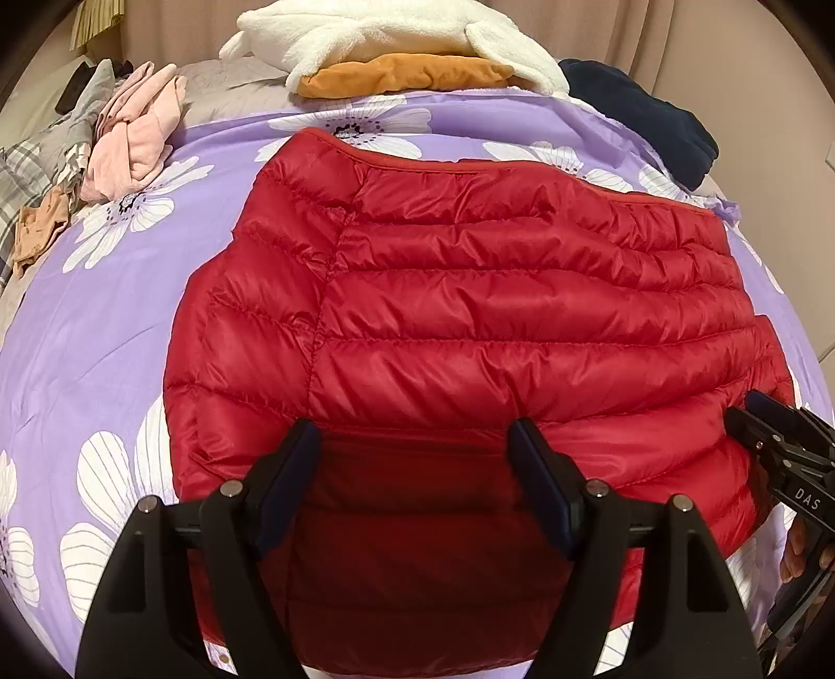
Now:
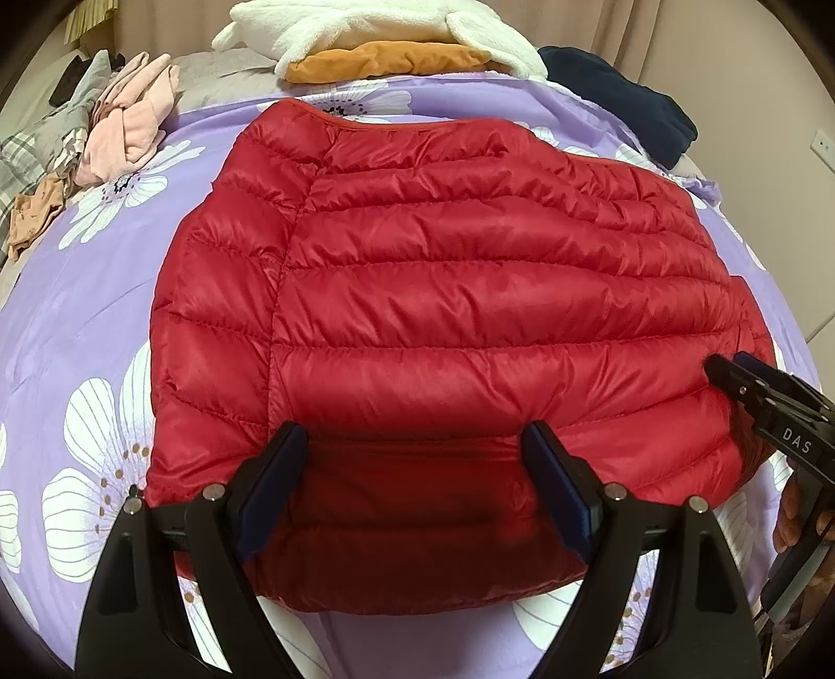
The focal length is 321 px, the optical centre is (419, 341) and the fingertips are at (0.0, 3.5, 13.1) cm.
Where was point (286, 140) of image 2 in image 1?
[312, 181]
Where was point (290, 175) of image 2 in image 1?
[317, 224]
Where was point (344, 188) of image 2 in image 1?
[380, 247]
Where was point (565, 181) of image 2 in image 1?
[609, 235]
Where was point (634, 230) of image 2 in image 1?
[675, 288]
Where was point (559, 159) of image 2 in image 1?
[603, 210]
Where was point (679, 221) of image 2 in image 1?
[715, 269]
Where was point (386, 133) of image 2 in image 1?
[421, 176]
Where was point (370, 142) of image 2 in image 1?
[404, 188]
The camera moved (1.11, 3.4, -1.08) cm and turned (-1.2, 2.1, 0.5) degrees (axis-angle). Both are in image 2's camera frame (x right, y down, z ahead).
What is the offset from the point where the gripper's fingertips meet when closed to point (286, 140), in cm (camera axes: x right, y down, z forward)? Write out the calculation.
Same point in image 1: (312, 181)
Lens distortion: too large to triangulate
Depth ≈ 13.9 cm
Right of the camera ≈ -7.2 cm
Down from the camera ≈ -11.0 cm
From the fingertips = (right, down, depth) − fingertips = (-7.2, -11.0, 13.9) − (0.0, 3.5, 13.1) = (-7.2, -14.5, 0.8) cm
Between the fingers? no
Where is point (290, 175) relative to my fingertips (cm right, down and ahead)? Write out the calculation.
Same point in image 1: (317, 224)
Lens distortion: too large to triangulate
Depth ≈ 14.0 cm
Right of the camera ≈ -6.6 cm
Down from the camera ≈ -8.6 cm
From the fingertips = (right, down, depth) − fingertips = (-6.6, -8.6, 14.0) − (0.0, 3.5, 13.1) = (-6.6, -12.1, 0.9) cm
Between the fingers? no
